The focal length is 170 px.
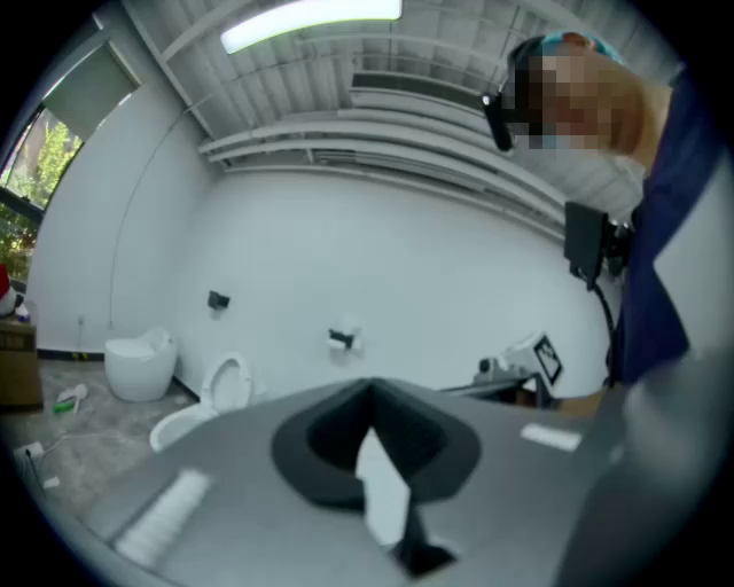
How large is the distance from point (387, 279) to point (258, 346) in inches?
44.34

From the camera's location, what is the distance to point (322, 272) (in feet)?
4.239

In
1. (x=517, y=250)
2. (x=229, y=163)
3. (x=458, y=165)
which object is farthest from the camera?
(x=229, y=163)

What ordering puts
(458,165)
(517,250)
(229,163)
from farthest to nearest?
(229,163), (517,250), (458,165)

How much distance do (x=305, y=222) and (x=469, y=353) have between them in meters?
1.696

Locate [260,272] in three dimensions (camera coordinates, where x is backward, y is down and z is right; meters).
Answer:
(-1.303, -0.177, -0.907)

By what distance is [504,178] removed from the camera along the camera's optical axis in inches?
43.02

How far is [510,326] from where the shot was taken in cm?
117.1

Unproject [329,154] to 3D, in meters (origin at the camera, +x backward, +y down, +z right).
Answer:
(-1.359, -1.326, -0.376)

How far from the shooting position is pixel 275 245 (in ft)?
4.429

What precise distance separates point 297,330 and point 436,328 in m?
1.013

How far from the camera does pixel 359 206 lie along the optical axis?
141.3cm

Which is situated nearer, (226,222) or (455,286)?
(455,286)

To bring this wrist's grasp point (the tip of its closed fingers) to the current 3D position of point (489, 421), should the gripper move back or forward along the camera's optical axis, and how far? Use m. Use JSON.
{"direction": "back", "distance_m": 0.059}

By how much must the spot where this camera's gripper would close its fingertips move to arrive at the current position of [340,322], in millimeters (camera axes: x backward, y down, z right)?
(-1104, 157, -217)

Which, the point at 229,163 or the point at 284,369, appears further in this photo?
the point at 229,163

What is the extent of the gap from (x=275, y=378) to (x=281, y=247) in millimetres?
1061

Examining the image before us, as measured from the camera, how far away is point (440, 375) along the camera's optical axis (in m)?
1.118

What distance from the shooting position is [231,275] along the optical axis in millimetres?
1309

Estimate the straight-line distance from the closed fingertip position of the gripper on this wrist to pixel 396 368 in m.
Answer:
1.146

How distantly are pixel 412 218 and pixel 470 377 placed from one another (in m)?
1.357

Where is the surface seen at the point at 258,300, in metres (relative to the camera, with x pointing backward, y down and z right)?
(-1.255, 0.061, -0.893)

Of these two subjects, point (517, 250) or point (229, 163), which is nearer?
point (517, 250)

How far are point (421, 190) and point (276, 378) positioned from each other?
2.023 metres

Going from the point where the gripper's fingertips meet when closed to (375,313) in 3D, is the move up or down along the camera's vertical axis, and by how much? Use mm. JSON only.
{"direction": "down", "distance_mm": 91}

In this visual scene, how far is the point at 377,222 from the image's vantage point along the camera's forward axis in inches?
54.13

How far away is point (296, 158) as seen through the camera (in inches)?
62.97
